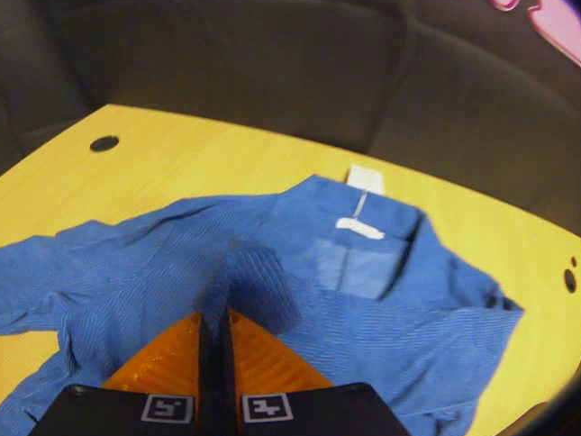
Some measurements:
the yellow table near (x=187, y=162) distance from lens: 0.385m
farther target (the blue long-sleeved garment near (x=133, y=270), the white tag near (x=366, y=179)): the white tag
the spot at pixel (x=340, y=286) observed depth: 0.262m
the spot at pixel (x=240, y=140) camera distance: 0.445m
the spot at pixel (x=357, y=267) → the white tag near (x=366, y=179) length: 0.171m
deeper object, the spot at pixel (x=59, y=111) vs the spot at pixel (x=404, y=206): the spot at pixel (x=59, y=111)
